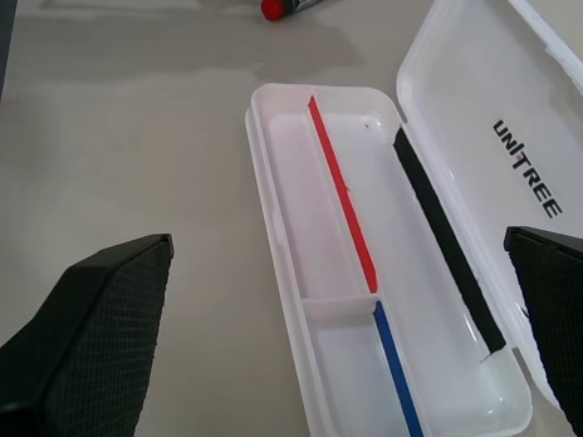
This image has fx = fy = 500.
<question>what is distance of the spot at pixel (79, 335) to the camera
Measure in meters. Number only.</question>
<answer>0.063</answer>
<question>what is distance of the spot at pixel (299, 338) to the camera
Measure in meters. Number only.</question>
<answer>0.209</answer>
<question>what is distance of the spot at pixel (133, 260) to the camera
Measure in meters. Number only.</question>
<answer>0.082</answer>
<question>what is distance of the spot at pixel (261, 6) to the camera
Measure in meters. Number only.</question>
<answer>0.358</answer>
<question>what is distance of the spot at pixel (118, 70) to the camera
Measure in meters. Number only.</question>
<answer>0.301</answer>
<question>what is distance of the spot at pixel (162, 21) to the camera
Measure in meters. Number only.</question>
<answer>0.339</answer>
